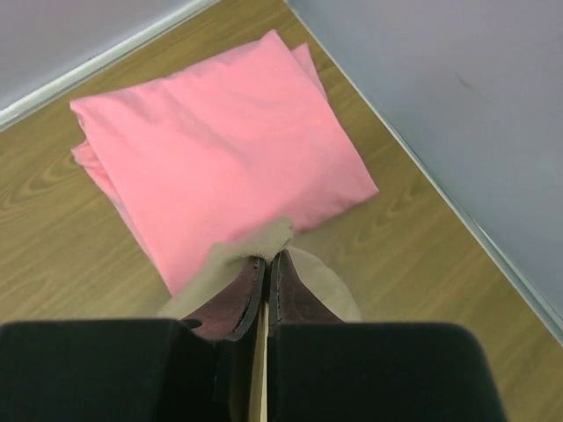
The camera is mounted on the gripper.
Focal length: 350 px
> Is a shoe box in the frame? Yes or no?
No
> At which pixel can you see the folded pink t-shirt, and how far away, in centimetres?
column 220, row 149, 32.6 cm
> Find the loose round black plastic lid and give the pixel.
No loose round black plastic lid in this image
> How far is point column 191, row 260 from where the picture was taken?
Roughly 31.1 cm
